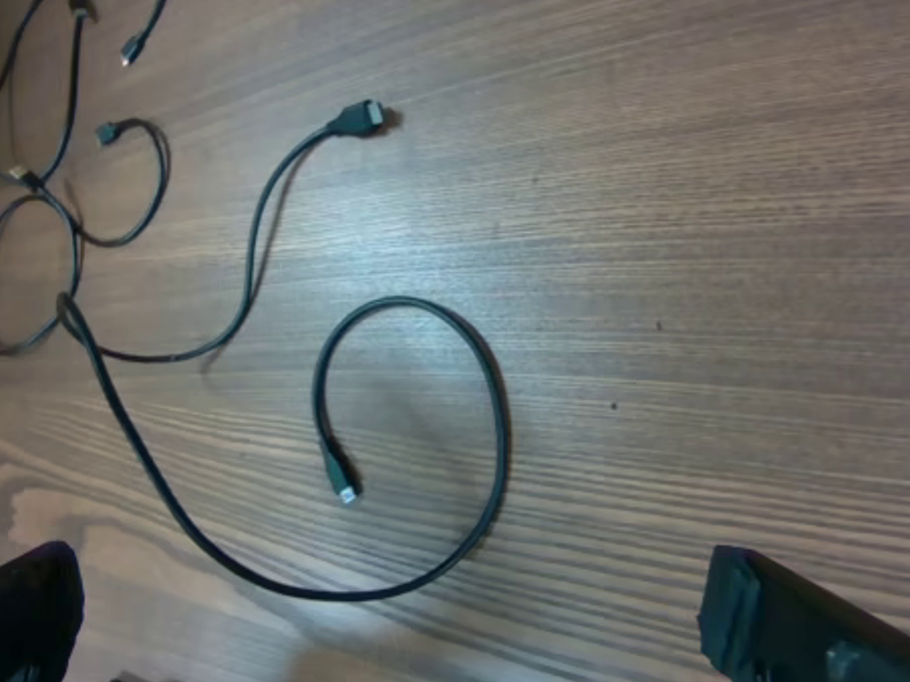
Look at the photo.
### Ignoring left-right and up-down, how far ahead of the fingers along the tool axis is the plug @ <359, 121>?
40.4cm

### In the tool frame, what is the left/right and up/down move toward the plug @ <359, 121>?
Left by 3.4cm, then up by 2.0cm

